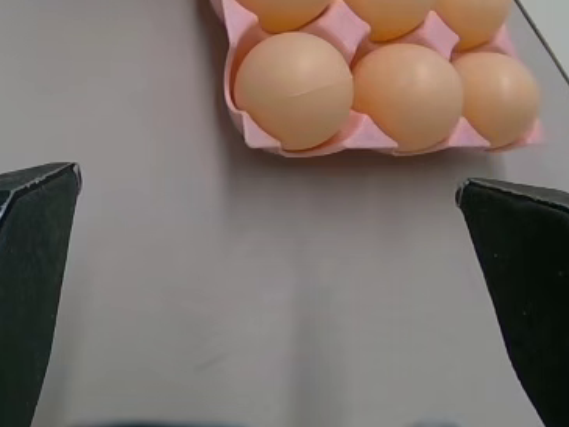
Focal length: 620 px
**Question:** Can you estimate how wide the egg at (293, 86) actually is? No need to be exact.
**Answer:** about 4 cm

